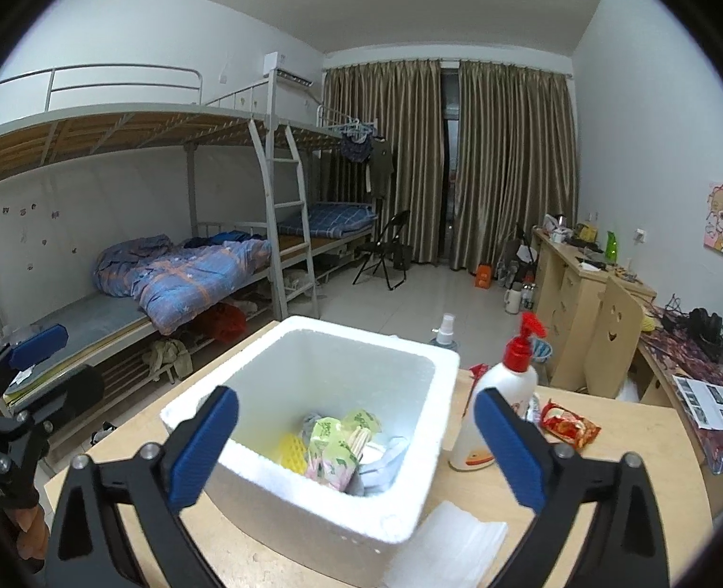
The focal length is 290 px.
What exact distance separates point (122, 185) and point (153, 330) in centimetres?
128.6

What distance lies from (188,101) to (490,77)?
3.19 metres

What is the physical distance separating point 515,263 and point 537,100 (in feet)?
6.55

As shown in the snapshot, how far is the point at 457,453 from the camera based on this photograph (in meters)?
0.27

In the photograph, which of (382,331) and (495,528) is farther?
(382,331)

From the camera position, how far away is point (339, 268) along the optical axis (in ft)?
10.85

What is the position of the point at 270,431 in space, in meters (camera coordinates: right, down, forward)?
(-0.087, 0.131, 0.247)

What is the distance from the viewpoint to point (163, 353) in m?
1.32

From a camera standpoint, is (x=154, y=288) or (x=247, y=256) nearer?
(x=154, y=288)

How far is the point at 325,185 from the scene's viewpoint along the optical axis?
150.25 inches

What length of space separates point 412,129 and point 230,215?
2.31m

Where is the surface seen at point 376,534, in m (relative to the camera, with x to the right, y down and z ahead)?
(0.007, 0.104, 0.094)

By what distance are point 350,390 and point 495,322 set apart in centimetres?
221.6

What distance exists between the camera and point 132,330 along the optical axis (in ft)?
3.42

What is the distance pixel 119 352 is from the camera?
123.1 cm

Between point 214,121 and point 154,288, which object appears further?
point 214,121

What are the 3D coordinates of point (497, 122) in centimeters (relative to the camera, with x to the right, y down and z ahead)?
(156.0, -197.4, 264.7)

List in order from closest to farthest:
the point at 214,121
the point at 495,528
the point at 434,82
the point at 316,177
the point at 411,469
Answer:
the point at 411,469 < the point at 495,528 < the point at 214,121 < the point at 434,82 < the point at 316,177

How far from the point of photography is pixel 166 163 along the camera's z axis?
1.79m

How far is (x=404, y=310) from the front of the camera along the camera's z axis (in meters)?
2.38

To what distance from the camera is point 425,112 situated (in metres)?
2.96

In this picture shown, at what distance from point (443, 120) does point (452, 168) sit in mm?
619

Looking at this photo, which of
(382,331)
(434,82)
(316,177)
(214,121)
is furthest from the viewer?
(316,177)
